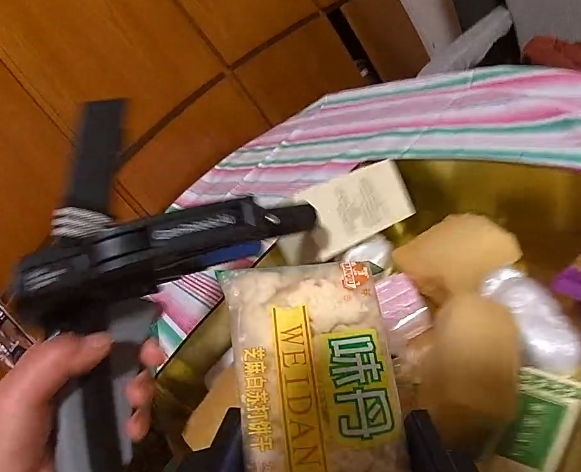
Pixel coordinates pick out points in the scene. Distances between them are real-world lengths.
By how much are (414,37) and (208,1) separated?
0.804m

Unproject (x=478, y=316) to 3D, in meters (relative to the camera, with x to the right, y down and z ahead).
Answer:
(0.080, 0.032, 0.153)

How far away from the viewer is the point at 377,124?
546 mm

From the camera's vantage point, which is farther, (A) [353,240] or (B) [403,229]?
(B) [403,229]

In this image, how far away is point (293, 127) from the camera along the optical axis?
76.7 cm

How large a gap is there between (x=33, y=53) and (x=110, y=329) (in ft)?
2.660

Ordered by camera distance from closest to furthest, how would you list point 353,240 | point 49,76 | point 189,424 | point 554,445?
point 554,445 → point 189,424 → point 353,240 → point 49,76

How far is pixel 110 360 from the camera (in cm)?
16.8

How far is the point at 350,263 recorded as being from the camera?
13.2 cm

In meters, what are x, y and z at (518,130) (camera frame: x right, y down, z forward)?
(0.221, -0.116, 0.339)

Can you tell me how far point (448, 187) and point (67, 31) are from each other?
2.778ft

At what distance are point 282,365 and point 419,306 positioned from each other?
0.134 meters

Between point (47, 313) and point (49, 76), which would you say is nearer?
point (47, 313)

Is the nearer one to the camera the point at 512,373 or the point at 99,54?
the point at 512,373

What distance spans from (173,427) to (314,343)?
179 millimetres

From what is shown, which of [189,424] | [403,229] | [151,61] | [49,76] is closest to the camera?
[189,424]

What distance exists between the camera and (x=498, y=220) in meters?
0.273

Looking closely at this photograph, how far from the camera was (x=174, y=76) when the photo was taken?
86.0 centimetres

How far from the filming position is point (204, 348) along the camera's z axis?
30.6 cm

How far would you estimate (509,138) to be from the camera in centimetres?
34.1

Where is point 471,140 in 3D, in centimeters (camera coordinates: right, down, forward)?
(18.4, -10.7, 37.8)

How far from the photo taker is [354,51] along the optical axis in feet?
3.823

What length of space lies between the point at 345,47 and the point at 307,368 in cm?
123.2
